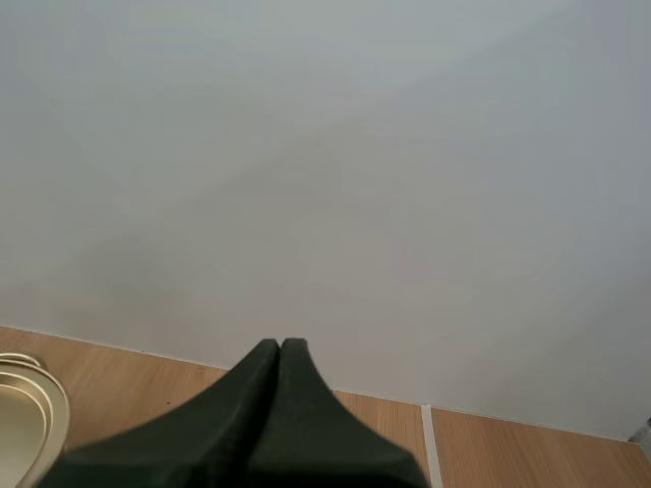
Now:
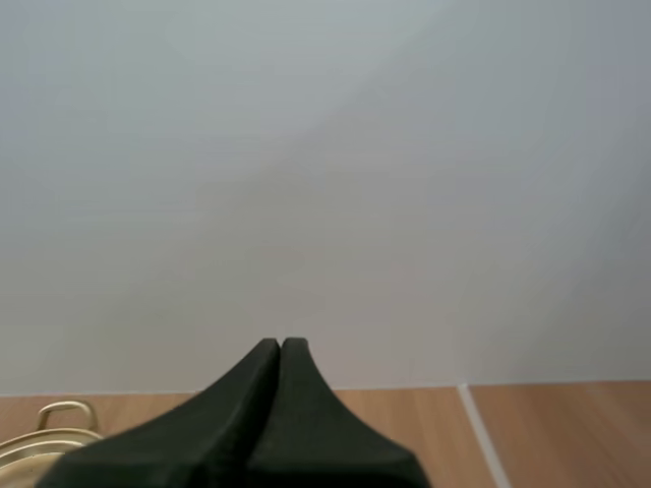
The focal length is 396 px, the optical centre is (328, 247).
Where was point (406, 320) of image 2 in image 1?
[387, 335]
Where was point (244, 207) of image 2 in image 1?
[248, 191]
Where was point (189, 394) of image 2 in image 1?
[152, 358]
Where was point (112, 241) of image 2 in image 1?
[98, 192]
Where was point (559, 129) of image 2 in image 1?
[598, 190]
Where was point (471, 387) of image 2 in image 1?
[433, 409]
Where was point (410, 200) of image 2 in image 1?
[424, 224]
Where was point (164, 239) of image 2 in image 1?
[155, 202]
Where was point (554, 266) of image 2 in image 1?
[547, 318]
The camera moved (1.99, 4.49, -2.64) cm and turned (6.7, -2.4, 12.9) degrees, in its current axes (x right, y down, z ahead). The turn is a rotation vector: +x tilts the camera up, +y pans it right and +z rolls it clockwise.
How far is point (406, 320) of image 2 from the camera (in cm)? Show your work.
Match in image 1: (387, 335)
Lens distortion: small
Without the rotation = (387, 335) rotated by (-6.7, 2.4, -12.9) degrees = (430, 367)
Parallax in y = 367 - 320 = 47 px
Pixels from centre = 367 - 247 = 120 px
Depth = (focal length × move down - pixels from centre × move ahead) / parallax = (396 × 4.49 - 120 × (-2.64)) / 47 = (1778.04 - (-316.8)) / 47 = 2094.84 / 47 = 44.6 cm
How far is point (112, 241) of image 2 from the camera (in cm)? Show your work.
Match in image 1: (98, 192)
Lens distortion: small
Without the rotation = (98, 192) rotated by (-6.7, 2.4, -12.9) degrees = (119, 288)
Parallax in y = 288 - 241 = 47 px
Pixels from centre = 288 - 247 = 41 px
Depth = (focal length × move down - pixels from centre × move ahead) / parallax = (396 × 4.49 - 41 × (-2.64)) / 47 = (1778.04 - (-108.24)) / 47 = 1886.28 / 47 = 40.1 cm
